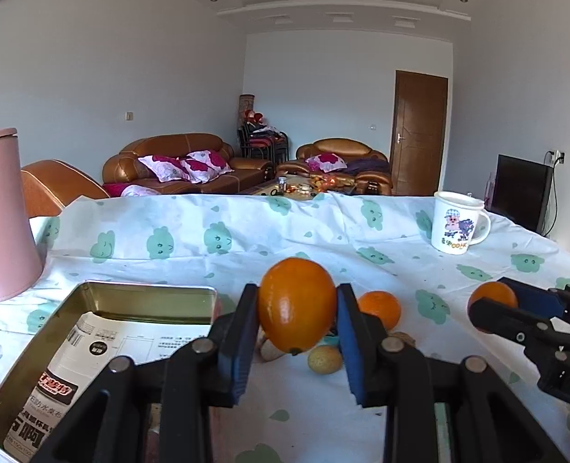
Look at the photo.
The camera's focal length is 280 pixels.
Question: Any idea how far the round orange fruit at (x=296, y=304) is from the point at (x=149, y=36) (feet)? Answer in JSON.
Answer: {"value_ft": 11.5}

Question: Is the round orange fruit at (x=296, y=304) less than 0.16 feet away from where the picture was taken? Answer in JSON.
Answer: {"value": false}

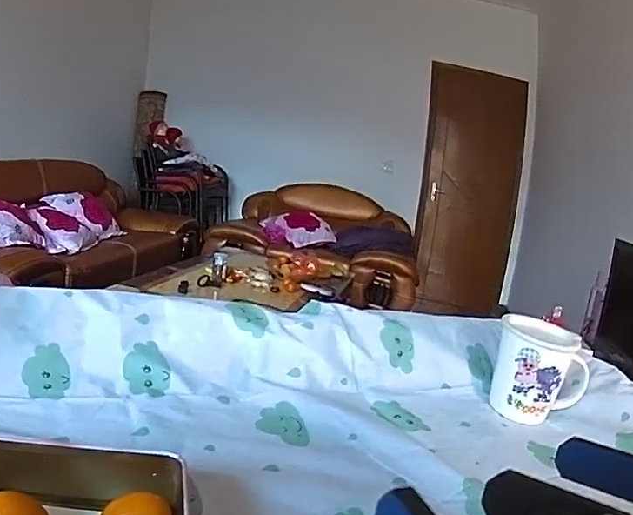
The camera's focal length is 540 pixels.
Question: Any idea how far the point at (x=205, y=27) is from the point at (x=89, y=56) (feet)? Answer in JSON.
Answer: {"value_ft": 4.1}

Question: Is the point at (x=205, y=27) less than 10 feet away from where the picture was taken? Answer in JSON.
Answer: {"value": false}

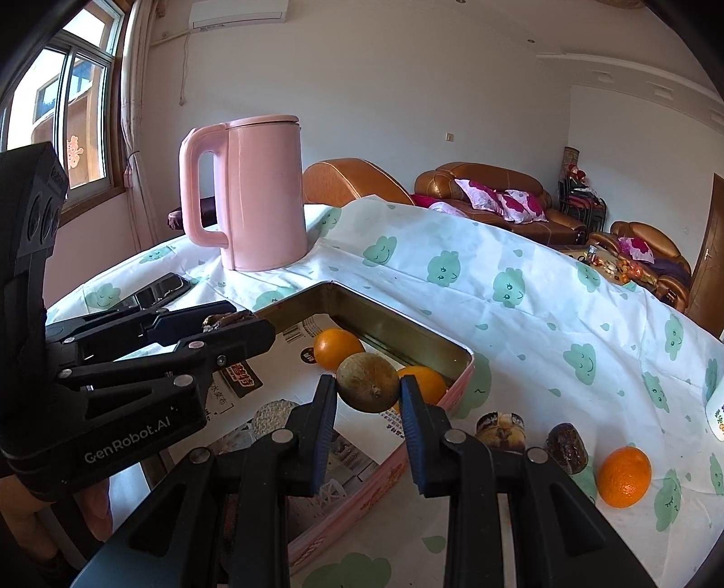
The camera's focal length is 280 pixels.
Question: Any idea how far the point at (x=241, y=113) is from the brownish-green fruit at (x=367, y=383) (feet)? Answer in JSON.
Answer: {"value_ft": 7.8}

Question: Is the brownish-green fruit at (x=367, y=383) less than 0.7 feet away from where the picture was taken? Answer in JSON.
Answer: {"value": true}

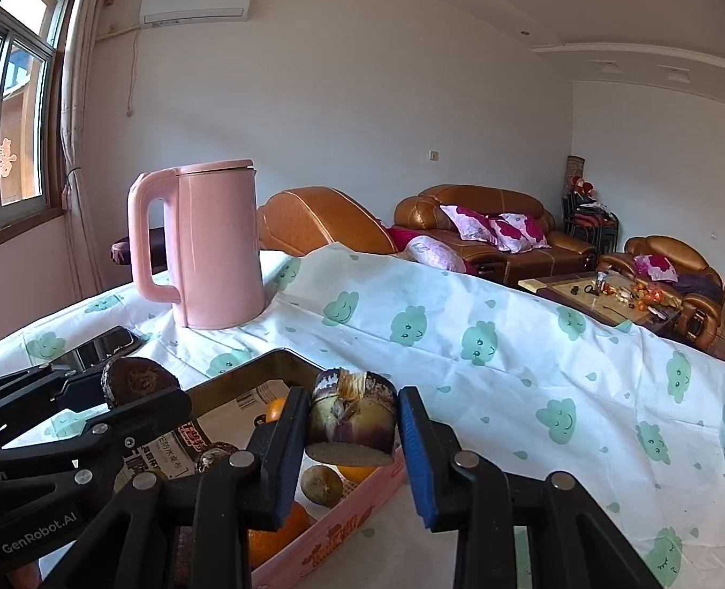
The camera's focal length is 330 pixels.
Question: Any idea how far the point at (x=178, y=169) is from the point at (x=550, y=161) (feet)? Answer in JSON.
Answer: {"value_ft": 14.5}

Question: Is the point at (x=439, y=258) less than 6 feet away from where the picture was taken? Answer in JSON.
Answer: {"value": true}

